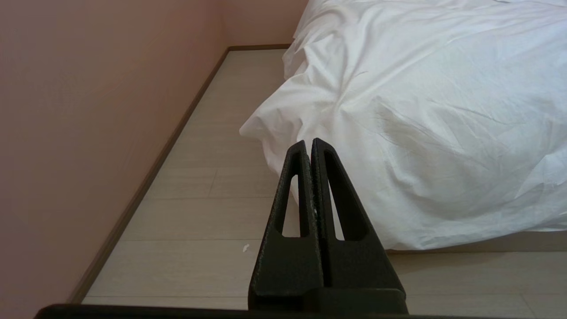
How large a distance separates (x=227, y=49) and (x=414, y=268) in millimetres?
2387

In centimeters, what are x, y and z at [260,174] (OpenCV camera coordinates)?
(-9.5, 4.9, 120.4)

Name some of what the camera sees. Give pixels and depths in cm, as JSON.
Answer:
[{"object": "small white scrap", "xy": [245, 248], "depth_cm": 91.8}]

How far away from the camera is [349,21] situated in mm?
645

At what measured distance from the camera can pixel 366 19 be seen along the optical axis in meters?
0.624

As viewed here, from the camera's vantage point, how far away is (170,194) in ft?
3.712

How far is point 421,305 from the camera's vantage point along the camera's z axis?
2.432 feet

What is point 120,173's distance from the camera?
3.309 ft

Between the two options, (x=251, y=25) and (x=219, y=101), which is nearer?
(x=219, y=101)

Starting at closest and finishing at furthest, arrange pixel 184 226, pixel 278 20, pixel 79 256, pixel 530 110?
pixel 530 110
pixel 79 256
pixel 184 226
pixel 278 20

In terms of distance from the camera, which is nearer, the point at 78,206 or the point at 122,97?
the point at 78,206

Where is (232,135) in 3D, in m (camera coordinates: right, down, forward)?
(-0.258, -0.136, 1.464)

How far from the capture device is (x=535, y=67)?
484mm

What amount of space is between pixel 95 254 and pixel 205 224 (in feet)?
1.097

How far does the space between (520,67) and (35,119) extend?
1023mm

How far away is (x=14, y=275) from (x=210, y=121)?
109.6cm

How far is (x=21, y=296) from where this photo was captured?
0.641 meters

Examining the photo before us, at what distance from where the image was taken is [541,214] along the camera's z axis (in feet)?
1.680
